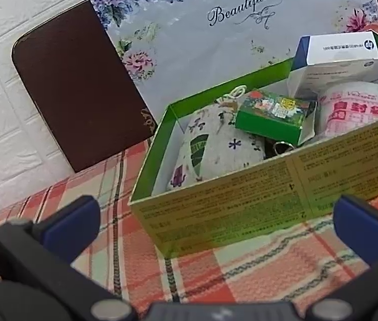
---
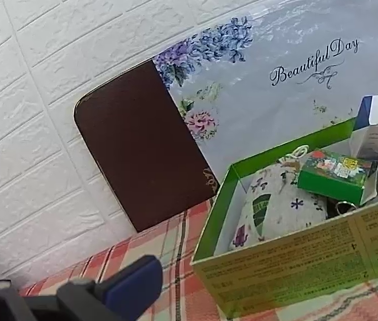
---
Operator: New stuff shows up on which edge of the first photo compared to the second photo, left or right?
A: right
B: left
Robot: A
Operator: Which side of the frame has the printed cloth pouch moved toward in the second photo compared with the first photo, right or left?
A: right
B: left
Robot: A
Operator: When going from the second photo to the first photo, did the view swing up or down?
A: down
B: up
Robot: A
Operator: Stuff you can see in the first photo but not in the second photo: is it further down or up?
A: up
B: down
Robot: B
